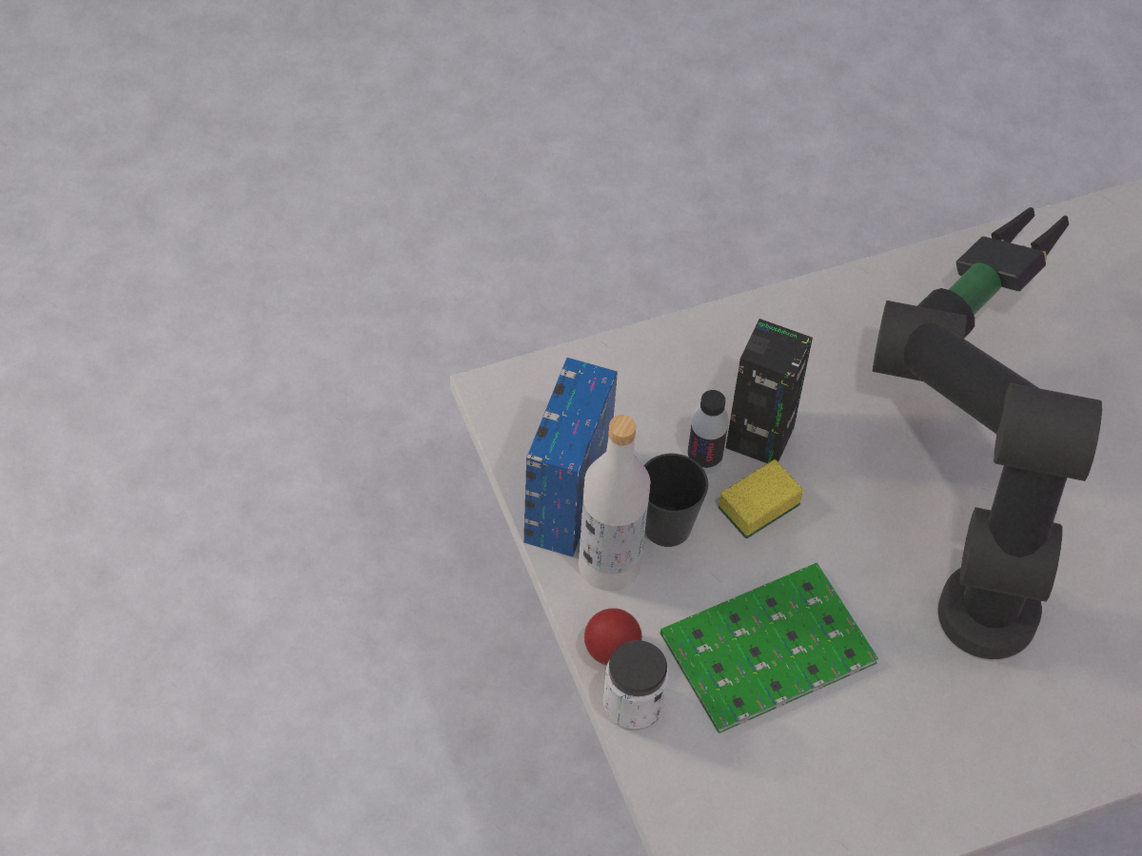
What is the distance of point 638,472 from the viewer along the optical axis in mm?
2602

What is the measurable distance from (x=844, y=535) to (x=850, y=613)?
110 millimetres

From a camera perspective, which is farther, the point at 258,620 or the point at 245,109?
the point at 245,109

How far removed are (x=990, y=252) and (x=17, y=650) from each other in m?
1.531

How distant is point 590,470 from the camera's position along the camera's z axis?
2627 mm

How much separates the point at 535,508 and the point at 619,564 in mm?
120

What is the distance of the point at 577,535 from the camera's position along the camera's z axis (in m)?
2.772

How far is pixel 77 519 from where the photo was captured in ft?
11.494

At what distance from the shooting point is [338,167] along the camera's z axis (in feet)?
12.845

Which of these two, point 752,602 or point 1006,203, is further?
point 1006,203

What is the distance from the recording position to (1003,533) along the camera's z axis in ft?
8.485

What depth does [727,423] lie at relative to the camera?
2799 mm

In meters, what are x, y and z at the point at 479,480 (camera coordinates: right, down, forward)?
(-0.143, 0.083, 3.568)

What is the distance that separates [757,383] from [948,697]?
437 millimetres

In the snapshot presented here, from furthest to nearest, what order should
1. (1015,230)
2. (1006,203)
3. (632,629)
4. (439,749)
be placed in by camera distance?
(1006,203)
(439,749)
(1015,230)
(632,629)

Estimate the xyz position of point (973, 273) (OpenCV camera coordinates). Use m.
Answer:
(0.506, -0.195, 2.877)

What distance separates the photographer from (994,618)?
8.852ft
